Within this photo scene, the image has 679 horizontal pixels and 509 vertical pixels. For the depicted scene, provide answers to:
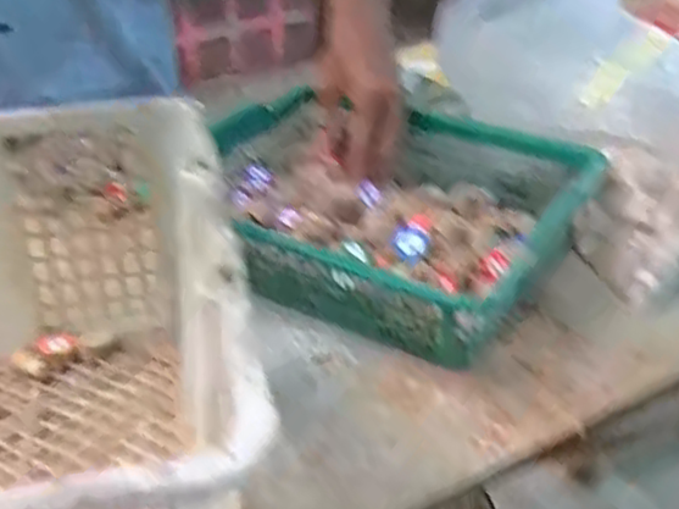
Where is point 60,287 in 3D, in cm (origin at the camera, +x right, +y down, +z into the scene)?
(-18.9, 2.2, 57.3)

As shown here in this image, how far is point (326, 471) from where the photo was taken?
488 mm

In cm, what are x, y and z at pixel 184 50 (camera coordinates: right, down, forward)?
(-49.8, -65.5, 273.6)

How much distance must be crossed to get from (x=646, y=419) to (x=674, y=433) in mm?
40

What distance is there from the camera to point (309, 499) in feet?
1.539

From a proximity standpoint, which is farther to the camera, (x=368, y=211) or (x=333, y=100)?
(x=333, y=100)

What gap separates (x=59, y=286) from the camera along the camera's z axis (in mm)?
574

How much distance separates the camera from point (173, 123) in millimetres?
529

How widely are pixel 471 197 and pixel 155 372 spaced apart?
0.285m

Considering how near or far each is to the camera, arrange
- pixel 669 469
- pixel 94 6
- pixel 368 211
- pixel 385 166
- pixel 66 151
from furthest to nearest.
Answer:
pixel 669 469
pixel 94 6
pixel 385 166
pixel 368 211
pixel 66 151

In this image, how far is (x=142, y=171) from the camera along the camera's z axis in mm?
552

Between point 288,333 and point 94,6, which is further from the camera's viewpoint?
point 94,6

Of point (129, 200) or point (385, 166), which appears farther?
point (385, 166)

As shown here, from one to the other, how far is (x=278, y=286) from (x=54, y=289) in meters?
0.152

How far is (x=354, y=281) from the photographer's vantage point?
562 mm

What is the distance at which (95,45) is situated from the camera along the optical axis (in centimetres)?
86.8

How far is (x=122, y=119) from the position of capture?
54.1 centimetres

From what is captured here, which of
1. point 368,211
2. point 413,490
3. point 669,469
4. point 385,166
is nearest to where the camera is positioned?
point 413,490

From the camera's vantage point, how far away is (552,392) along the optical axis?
535mm

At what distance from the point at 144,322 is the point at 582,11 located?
0.449m

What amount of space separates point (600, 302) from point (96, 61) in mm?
572

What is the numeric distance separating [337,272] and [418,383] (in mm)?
91

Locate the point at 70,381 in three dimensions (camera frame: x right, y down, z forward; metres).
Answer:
(-0.174, 0.082, 0.546)
